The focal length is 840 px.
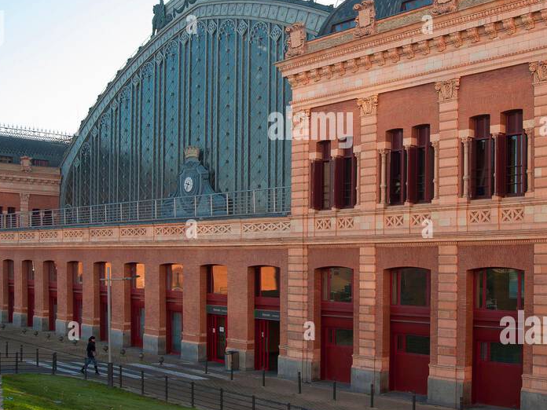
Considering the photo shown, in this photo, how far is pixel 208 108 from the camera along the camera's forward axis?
57.0m

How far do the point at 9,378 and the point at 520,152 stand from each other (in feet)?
69.8

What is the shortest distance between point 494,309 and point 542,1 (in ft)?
36.6

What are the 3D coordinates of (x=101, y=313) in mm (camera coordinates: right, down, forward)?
(-11445, 7239, 57192)

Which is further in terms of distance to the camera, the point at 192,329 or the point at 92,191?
the point at 92,191

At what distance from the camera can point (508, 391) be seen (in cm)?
3002

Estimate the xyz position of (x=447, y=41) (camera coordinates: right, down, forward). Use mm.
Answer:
(6732, -6338, 32061)

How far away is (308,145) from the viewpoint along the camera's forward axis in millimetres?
38972

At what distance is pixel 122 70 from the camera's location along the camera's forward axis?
68657 mm

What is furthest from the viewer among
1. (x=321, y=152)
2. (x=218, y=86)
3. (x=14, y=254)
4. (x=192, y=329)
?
(x=14, y=254)

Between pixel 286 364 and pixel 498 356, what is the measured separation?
11.9 metres

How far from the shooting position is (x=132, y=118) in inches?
2635

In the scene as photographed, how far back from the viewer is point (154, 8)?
65.6 m

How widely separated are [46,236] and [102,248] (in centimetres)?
906

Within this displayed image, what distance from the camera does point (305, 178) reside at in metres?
39.0

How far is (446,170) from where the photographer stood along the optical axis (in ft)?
105

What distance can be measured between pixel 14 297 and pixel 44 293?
236 inches

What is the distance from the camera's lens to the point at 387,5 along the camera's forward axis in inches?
1504

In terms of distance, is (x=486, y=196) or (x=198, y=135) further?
(x=198, y=135)

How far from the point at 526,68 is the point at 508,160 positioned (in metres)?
3.40

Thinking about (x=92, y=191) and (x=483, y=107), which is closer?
(x=483, y=107)

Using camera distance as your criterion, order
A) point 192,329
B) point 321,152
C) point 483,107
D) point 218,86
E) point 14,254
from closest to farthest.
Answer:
point 483,107, point 321,152, point 192,329, point 218,86, point 14,254

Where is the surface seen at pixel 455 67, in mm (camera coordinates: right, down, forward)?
(6983, -5263, 31851)
